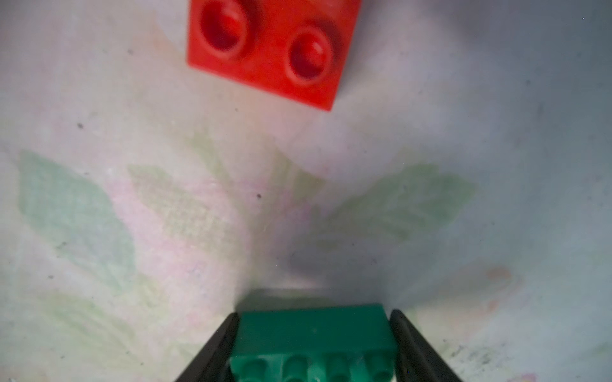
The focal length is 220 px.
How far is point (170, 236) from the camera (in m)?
0.080
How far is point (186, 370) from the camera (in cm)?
6.5
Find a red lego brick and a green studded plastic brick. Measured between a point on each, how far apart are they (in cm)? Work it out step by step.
Red lego brick: at (300, 43), depth ≈ 4.4 cm
Green studded plastic brick: at (330, 344), depth ≈ 8.1 cm
Offset in the image plane ≈ 8.2 cm
Depth offset = 8.1 - 4.4 = 3.7 cm
Distance = √(offset in the image plane² + depth offset²) = √(8.2² + 3.7²) = 9.0 cm
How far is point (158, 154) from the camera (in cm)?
6.9
